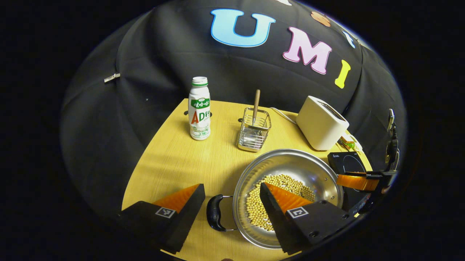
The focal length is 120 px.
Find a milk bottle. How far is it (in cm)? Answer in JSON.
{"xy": [199, 109], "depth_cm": 26.7}
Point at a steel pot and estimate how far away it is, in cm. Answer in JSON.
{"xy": [290, 162], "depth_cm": 26.4}
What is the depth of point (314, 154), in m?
0.357
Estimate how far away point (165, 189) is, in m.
0.193
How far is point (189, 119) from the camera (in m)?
0.288
